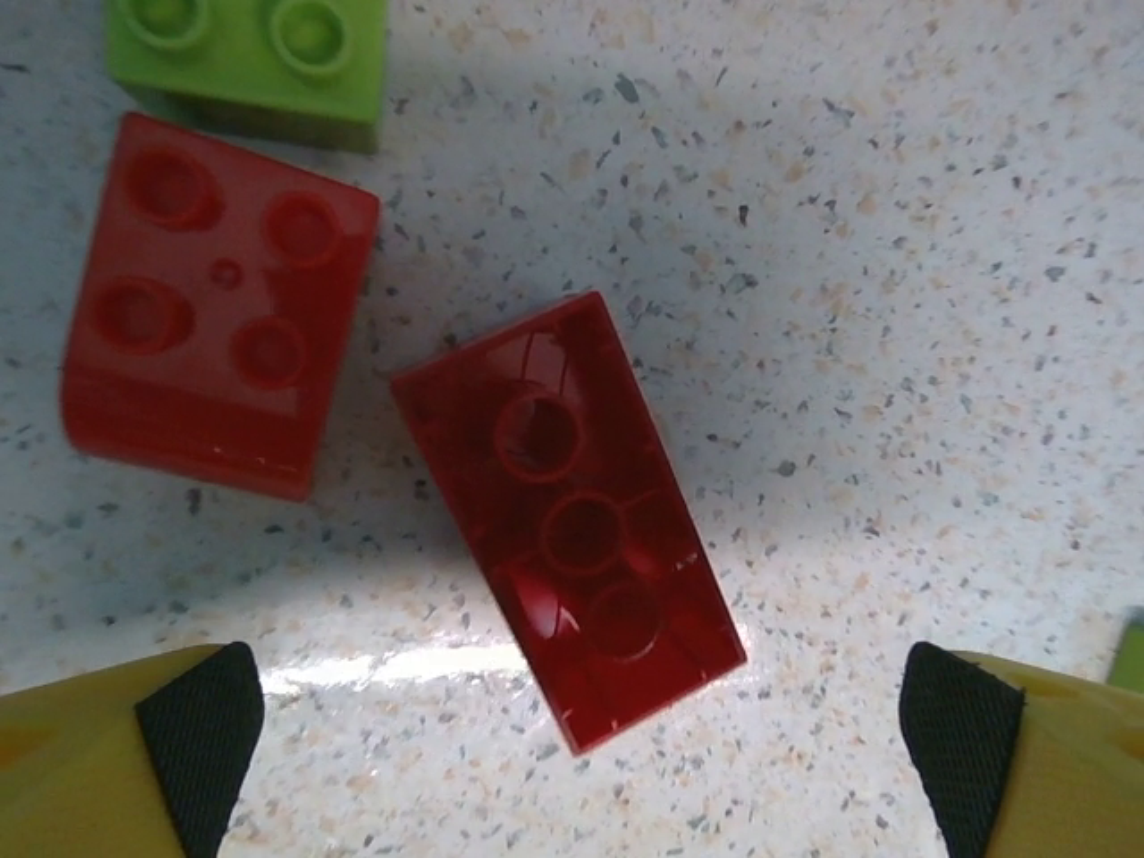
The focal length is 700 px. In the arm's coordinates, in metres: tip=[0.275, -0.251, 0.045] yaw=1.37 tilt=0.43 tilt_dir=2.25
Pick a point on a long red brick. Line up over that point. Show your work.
Long red brick: pixel (569, 538)
Going straight down, the gripper lands at: (557, 642)
Gap right in the picture ≈ 0.002 m
Gap up in the picture ≈ 0.016 m
Picture right, in the arm's axes = (cos(yaw), sin(yaw)) = (cos(1.37), sin(1.37)) = (0.199, 0.980)
Picture up, in the arm's axes = (-sin(yaw), cos(yaw)) = (-0.980, 0.199)
Move = gap right · picture right + gap up · picture up = 0.002 · (0.199, 0.980) + 0.016 · (-0.980, 0.199) = (-0.015, 0.005) m
New position = tip + move = (0.275, -0.251) + (-0.015, 0.005) = (0.260, -0.246) m
Length of the move = √((-0.015)² + 0.005²) = 0.016 m
Lined up to begin with (within 0.02 m)? 0.016 < 0.02, so yes
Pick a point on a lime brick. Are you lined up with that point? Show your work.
Lime brick: pixel (252, 54)
Going straight down, the gripper lands at: (557, 642)
Gap right in the picture ≈ -0.038 m
Gap up in the picture ≈ 0.080 m
Picture right, in the arm's axes = (cos(yaw), sin(yaw)) = (cos(1.37), sin(1.37)) = (0.199, 0.980)
Picture up, in the arm's axes = (-sin(yaw), cos(yaw)) = (-0.980, 0.199)
Move = gap right · picture right + gap up · picture up = -0.038 · (0.199, 0.980) + 0.080 · (-0.980, 0.199) = (-0.086, -0.021) m
New position = tip + move = (0.275, -0.251) + (-0.086, -0.021) = (0.189, -0.272) m
Length of the move = √((-0.086)² + (-0.021)²) = 0.089 m
Lined up (within 0.02 m)? 0.089 ≥ 0.02, so no
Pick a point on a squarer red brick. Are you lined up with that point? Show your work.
Squarer red brick: pixel (217, 329)
Going straight down, the gripper lands at: (557, 642)
Gap right in the picture ≈ -0.044 m
Gap up in the picture ≈ 0.047 m
Picture right, in the arm's axes = (cos(yaw), sin(yaw)) = (cos(1.37), sin(1.37)) = (0.199, 0.980)
Picture up, in the arm's axes = (-sin(yaw), cos(yaw)) = (-0.980, 0.199)
Move = gap right · picture right + gap up · picture up = -0.044 · (0.199, 0.980) + 0.047 · (-0.980, 0.199) = (-0.055, -0.034) m
New position = tip + move = (0.275, -0.251) + (-0.055, -0.034) = (0.220, -0.285) m
Length of the move = √((-0.055)² + (-0.034)²) = 0.065 m
Lined up (within 0.02 m)? 0.065 ≥ 0.02, so no
